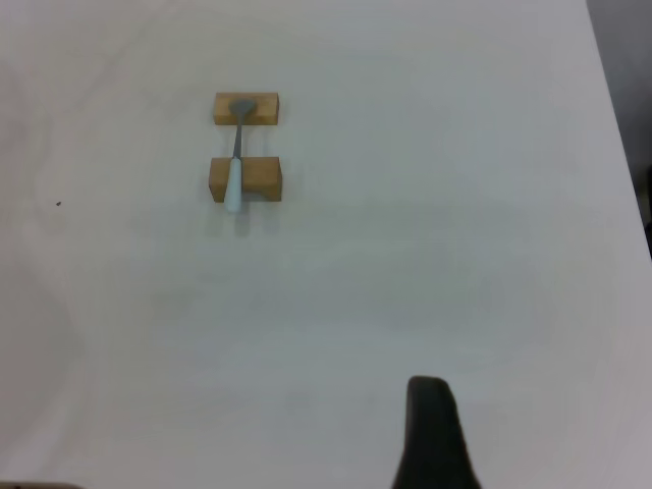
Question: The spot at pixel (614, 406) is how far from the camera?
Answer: 47.1 cm.

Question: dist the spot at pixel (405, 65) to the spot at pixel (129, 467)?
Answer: 45.8 cm.

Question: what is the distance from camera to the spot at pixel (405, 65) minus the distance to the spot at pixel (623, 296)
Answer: 13.1 cm.

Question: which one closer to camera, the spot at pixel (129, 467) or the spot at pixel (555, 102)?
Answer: The spot at pixel (129, 467).

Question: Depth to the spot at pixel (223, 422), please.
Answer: 47.3 cm.

